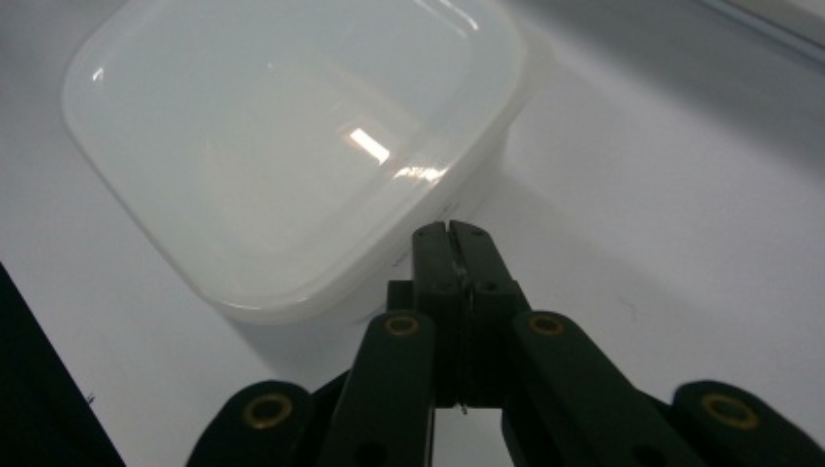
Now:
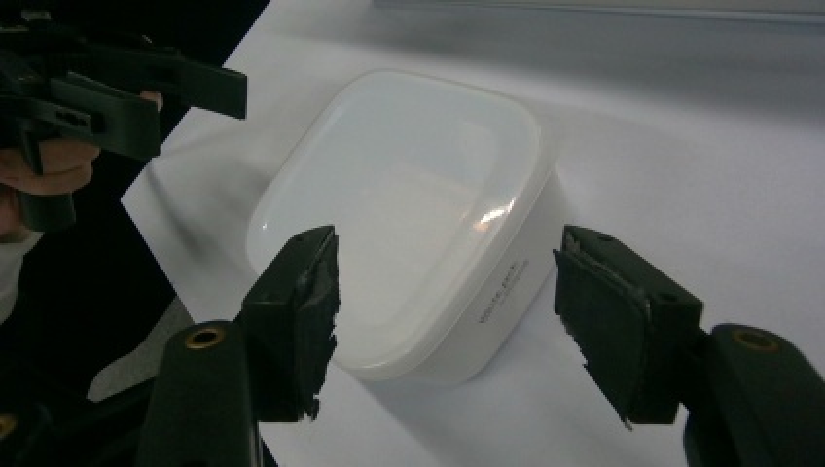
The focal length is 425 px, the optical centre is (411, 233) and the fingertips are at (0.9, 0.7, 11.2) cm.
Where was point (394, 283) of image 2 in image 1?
[295, 203]
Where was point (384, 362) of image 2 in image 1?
[267, 307]
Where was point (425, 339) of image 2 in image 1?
[328, 283]
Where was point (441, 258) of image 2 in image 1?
[364, 190]
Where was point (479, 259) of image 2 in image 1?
[411, 208]
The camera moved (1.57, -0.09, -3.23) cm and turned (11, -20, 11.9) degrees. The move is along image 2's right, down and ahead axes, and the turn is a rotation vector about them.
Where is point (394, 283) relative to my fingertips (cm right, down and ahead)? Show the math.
In image 1: (295, 203)
Lens distortion: small
Without the rotation = (295, 203) rotated by (-11, 20, -11.9) degrees = (450, 294)
Shift in x = 450 - 394 = 56 px
Pixels from centre = 450 - 411 = 39 px
Depth = (focal length * move right - pixels from centre * move ahead) / shift = (425 * 1.57 - 39 * (-3.23)) / 56 = (667.25 - (-125.97)) / 56 = 793.22 / 56 = 14.2 cm
Right of the camera = (x - centre x) * depth / focal length = (394 - 411) * 14.2 / 425 = -0.6 cm
Down from the camera = (y - centre y) * depth / focal length = (283 - 233) * 14.2 / 425 = 1.7 cm
From the fingertips = (right, down, depth) - fingertips = (-0.6, 1.7, 14.2) - (0.9, 0.7, 11.2) = (-1.5, 1.0, 3.0) cm
Would closing now pinch that exact spot? no
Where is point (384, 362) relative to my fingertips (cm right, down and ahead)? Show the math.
In image 1: (267, 307)
Lens distortion: small
Without the rotation = (267, 307) rotated by (-11, 20, -11.9) degrees = (443, 403)
Shift in x = 443 - 384 = 59 px
Pixels from centre = 443 - 411 = 32 px
Depth = (focal length * move right - pixels from centre * move ahead) / shift = (425 * 1.57 - 32 * (-3.23)) / 59 = (667.25 - (-103.36)) / 59 = 770.61 / 59 = 13.1 cm
Right of the camera = (x - centre x) * depth / focal length = (384 - 411) * 13.1 / 425 = -0.8 cm
Down from the camera = (y - centre y) * depth / focal length = (362 - 233) * 13.1 / 425 = 4.0 cm
From the fingertips = (right, down, depth) - fingertips = (-0.8, 4.0, 13.1) - (0.9, 0.7, 11.2) = (-1.7, 3.3, 1.9) cm
Would closing now pinch that exact spot? no
